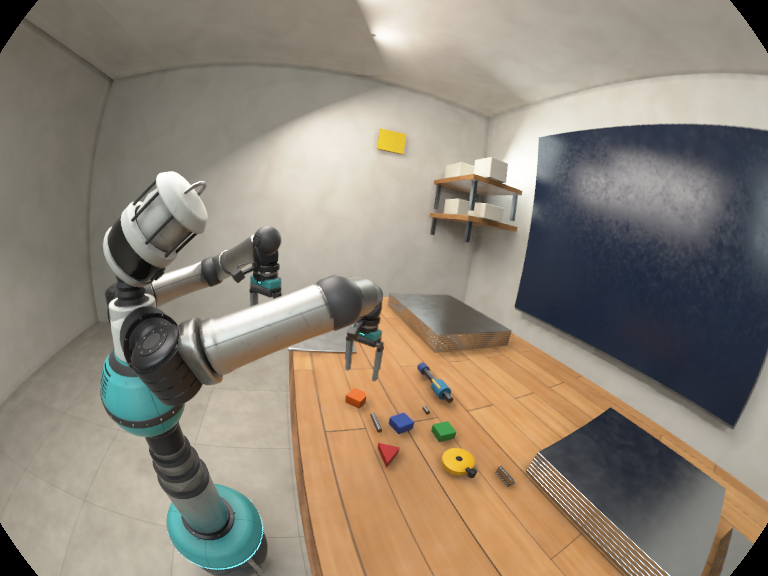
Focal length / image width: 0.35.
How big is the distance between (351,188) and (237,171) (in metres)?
1.198

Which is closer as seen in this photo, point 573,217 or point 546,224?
point 573,217

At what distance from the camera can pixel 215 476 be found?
1002 millimetres

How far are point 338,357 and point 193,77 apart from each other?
3.176 m

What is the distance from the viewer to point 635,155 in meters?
1.159

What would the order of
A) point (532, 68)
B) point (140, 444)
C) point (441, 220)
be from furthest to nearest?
1. point (441, 220)
2. point (532, 68)
3. point (140, 444)

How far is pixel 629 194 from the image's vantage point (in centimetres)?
127.0

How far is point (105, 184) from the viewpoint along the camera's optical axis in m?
1.694

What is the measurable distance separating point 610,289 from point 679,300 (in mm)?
562

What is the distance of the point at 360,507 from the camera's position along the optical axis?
451 mm

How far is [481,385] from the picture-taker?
1.006 metres

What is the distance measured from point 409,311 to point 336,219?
156.6cm

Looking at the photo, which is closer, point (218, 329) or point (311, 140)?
point (218, 329)

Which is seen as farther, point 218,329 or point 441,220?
point 441,220

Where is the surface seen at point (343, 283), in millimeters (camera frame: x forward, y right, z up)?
(414, -62, 7)

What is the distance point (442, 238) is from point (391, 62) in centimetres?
206.3

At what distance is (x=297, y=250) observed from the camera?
8.751 feet

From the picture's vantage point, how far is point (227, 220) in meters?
2.349

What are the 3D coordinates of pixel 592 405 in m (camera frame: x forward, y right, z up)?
(0.842, 0.890, -0.502)

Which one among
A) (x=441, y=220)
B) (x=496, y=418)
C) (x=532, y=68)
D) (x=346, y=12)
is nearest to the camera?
(x=496, y=418)

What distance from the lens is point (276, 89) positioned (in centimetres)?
210.9

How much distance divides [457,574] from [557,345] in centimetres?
227.3

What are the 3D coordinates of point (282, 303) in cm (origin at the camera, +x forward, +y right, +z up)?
(37.2, -14.6, -2.2)
